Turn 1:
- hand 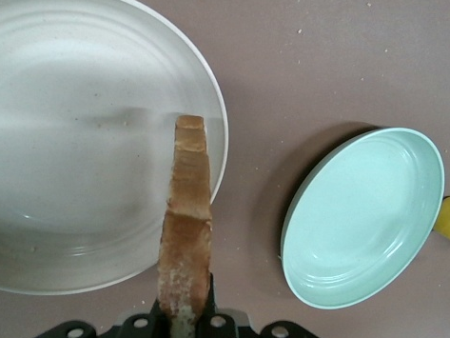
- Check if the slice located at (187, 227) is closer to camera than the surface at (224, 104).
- Yes.
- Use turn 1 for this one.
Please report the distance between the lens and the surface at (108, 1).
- Approximately 207 millimetres.
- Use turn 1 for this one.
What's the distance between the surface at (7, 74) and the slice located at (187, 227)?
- Approximately 149 millimetres.
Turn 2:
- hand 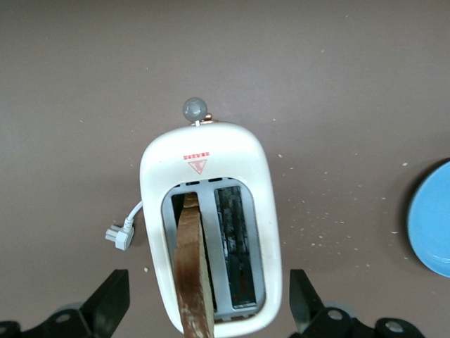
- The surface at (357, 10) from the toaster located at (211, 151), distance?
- Approximately 321 millimetres.
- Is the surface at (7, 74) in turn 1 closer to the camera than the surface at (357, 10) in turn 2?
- Yes.
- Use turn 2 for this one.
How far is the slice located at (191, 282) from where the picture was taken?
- Approximately 195 millimetres.
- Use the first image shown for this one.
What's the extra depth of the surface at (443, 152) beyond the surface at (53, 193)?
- Approximately 179 millimetres.
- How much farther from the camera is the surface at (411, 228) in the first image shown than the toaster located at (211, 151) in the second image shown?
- 171 millimetres.
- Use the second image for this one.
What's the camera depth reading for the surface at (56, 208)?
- Approximately 424 millimetres.
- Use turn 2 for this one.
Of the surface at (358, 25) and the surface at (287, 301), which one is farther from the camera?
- The surface at (287, 301).
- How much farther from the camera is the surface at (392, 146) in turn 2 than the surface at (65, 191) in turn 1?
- 172 millimetres.
